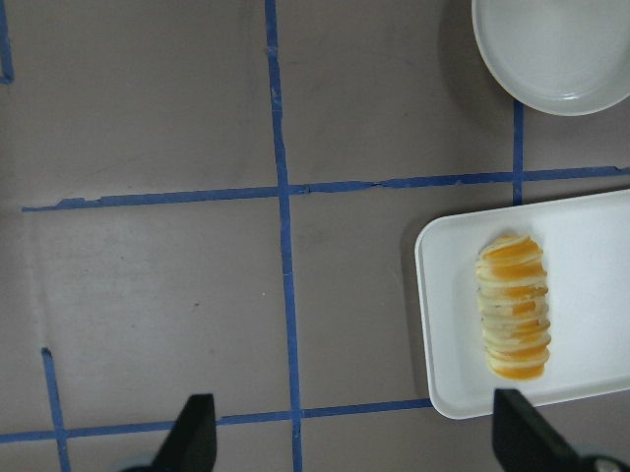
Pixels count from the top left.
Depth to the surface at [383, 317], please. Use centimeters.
47.5 cm
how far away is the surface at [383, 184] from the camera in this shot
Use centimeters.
45.1 cm
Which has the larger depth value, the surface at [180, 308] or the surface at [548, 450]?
the surface at [180, 308]
